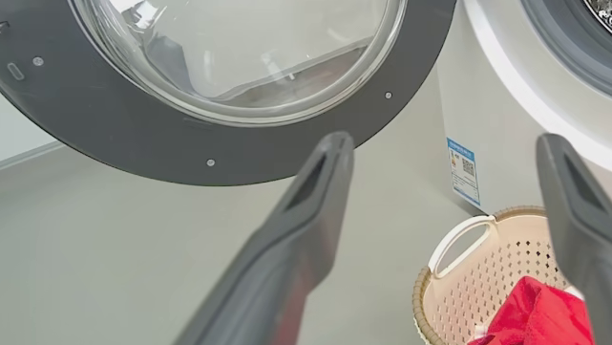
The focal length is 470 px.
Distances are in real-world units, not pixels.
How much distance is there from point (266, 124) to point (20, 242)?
2.403ft

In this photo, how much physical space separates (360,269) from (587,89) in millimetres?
426

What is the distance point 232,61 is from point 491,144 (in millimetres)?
343

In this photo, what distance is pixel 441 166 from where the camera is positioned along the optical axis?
87.6cm

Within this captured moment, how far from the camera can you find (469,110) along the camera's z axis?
1.927 feet

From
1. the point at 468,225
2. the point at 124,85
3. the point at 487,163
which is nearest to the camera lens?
the point at 124,85

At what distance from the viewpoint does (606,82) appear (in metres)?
0.40

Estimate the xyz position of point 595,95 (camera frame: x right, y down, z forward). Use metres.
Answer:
(0.288, -0.079, 0.419)

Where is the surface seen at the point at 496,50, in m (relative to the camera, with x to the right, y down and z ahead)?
(0.218, -0.146, 0.510)

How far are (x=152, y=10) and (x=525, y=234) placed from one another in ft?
1.46

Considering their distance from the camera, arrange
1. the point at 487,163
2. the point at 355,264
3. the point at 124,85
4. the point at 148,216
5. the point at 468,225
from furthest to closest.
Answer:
the point at 148,216, the point at 355,264, the point at 487,163, the point at 468,225, the point at 124,85

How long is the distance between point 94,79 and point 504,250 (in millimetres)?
451

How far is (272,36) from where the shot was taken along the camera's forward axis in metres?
0.43

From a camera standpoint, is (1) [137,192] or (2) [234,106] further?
(1) [137,192]

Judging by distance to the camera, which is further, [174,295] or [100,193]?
[100,193]

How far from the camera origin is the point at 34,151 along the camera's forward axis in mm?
1107

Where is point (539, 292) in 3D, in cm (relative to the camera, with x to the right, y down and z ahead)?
(24.1, 12.8, 46.0)

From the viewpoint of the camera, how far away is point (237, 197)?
96.5 centimetres

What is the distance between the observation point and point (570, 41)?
0.42 meters

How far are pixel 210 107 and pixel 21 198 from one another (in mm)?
887

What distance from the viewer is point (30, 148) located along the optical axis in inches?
42.93

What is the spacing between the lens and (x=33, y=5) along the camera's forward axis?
0.39 meters
